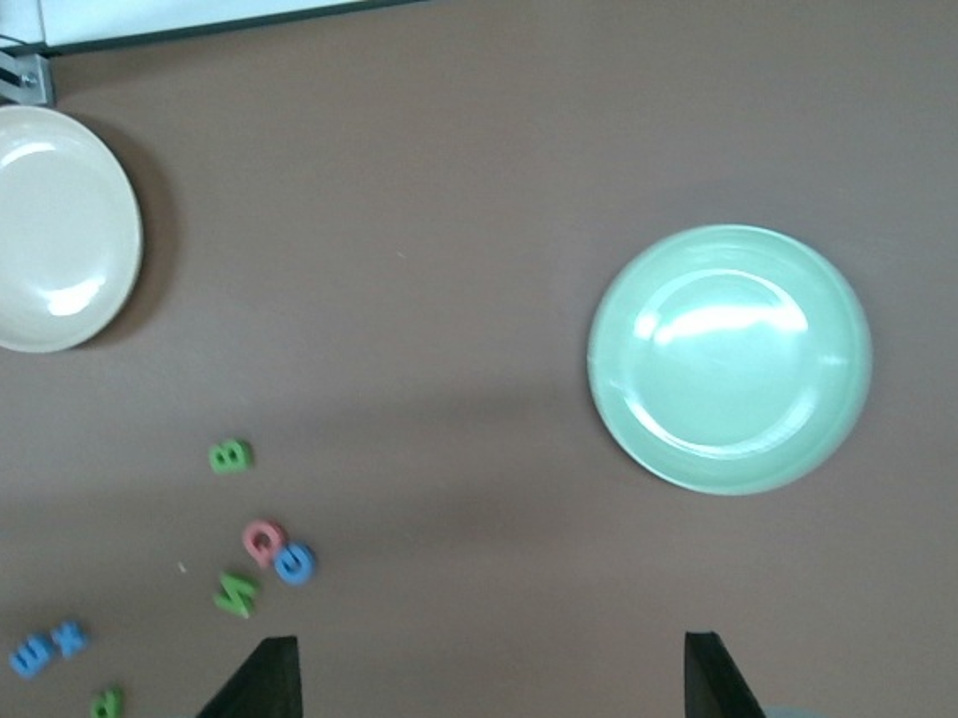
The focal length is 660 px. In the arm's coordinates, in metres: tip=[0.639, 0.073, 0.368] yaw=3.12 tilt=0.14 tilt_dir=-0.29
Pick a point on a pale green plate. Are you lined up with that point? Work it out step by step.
Pale green plate: at (731, 353)
Where the gripper would land: (577, 446)
Error right in the picture ≈ 0.117 m
Error up in the picture ≈ 0.073 m
Picture right, in the arm's axes = (cos(yaw), sin(yaw)) = (cos(3.12), sin(3.12)) = (-1.000, 0.022)
Picture up, in the arm's axes = (-sin(yaw), cos(yaw)) = (-0.022, -1.000)
Move = error right × picture right + error up × picture up = 0.117 × (-1.000, 0.022) + 0.073 × (-0.022, -1.000) = (-0.119, -0.070) m
New position = tip + move = (0.639, 0.073) + (-0.119, -0.070) = (0.520, 0.003) m
Length of the move = √((-0.119)² + (-0.070)²) = 0.138 m
Lined up (within 0.02 m)? 0.138 ≥ 0.02, so no
